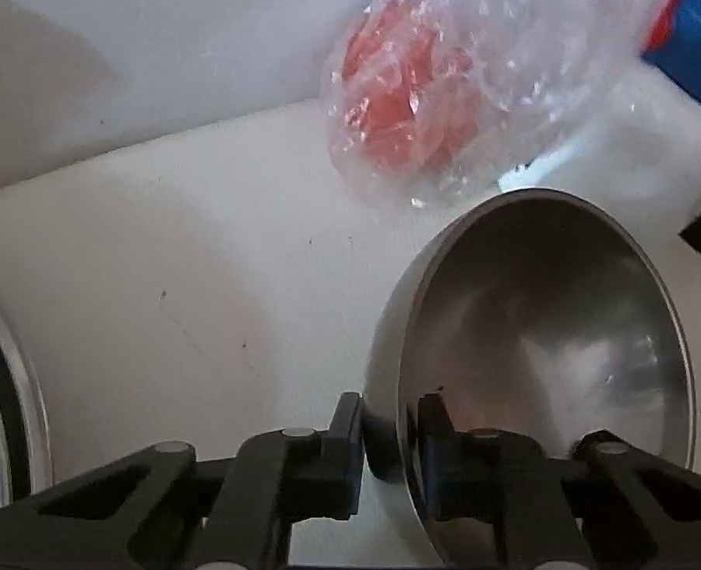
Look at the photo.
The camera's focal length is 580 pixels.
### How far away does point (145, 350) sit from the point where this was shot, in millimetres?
It's roughly 182 millimetres from the lens.

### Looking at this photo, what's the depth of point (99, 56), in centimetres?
Looks like 17.9 centimetres.

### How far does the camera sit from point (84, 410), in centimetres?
Approximately 16.6 centimetres.

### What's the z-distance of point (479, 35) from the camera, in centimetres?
It's 17.2 centimetres away.

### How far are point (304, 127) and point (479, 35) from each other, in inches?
My estimate is 4.0 inches.

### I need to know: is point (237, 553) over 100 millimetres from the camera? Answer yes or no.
No.

